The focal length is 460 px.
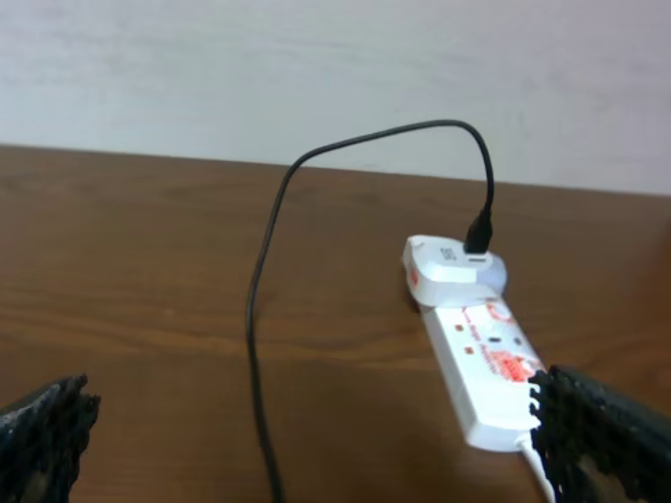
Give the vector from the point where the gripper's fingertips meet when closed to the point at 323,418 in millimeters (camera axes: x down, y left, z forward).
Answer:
(69, 0, 188)

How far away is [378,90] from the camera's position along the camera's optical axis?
0.568 metres

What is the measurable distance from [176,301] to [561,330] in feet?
1.032

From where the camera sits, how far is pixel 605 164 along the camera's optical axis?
0.646 metres

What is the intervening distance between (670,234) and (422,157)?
0.305m

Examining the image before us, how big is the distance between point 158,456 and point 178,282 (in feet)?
0.526

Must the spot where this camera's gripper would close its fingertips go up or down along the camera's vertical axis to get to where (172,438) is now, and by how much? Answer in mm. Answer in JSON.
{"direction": "down", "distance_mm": 74}

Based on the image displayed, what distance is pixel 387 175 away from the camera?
62.2 cm

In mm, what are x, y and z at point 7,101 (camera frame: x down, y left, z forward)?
(-189, 412, 534)

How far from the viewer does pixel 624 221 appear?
1.918 feet

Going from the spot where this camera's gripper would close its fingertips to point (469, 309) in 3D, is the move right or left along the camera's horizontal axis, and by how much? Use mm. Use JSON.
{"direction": "right", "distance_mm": 106}

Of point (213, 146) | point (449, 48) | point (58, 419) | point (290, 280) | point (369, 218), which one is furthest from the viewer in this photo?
point (213, 146)

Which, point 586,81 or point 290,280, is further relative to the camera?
point 586,81

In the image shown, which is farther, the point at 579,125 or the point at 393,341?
the point at 579,125

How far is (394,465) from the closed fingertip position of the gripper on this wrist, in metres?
0.193

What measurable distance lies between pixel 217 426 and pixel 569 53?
576mm

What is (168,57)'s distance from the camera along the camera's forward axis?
526 mm

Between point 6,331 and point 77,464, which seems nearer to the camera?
point 77,464

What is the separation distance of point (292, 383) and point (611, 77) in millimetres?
556

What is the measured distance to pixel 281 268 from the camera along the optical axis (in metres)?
0.410

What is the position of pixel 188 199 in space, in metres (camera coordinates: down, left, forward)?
(-0.059, 0.166, 0.499)

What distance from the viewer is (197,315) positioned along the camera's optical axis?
345 mm

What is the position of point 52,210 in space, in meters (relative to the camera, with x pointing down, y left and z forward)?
(-0.043, 0.294, 0.448)

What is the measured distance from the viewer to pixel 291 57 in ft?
1.769

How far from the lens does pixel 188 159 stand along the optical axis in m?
0.591

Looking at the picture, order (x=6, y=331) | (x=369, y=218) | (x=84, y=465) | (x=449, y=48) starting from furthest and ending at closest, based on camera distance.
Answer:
1. (x=449, y=48)
2. (x=369, y=218)
3. (x=6, y=331)
4. (x=84, y=465)

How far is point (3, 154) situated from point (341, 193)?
431 millimetres
